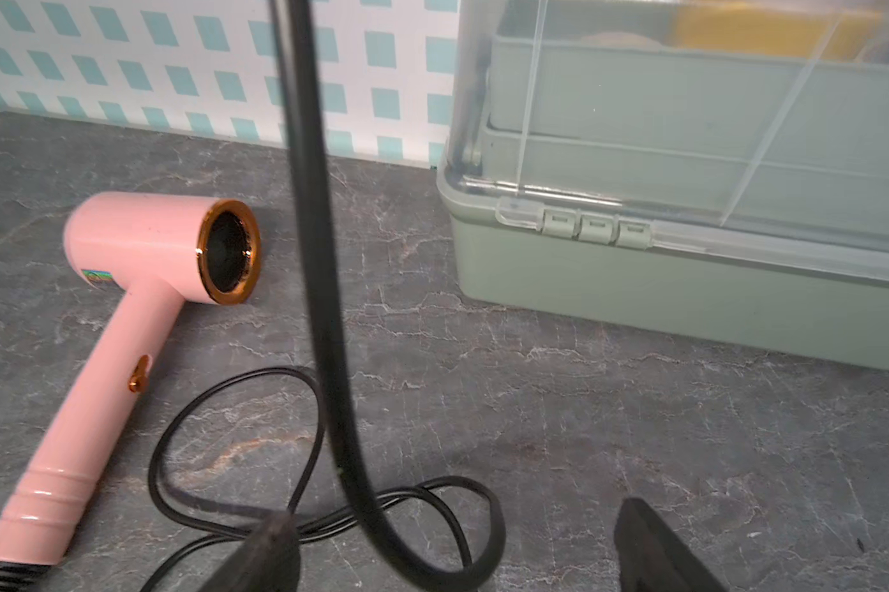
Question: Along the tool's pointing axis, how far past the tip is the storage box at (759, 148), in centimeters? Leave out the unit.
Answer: 15.0

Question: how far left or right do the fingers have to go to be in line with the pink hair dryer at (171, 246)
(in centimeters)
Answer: 19.3 left

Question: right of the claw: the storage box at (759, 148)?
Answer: Yes.

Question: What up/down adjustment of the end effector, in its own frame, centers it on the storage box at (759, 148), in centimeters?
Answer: 5.8 up

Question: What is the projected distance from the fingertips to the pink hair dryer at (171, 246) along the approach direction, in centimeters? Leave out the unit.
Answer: 21.5

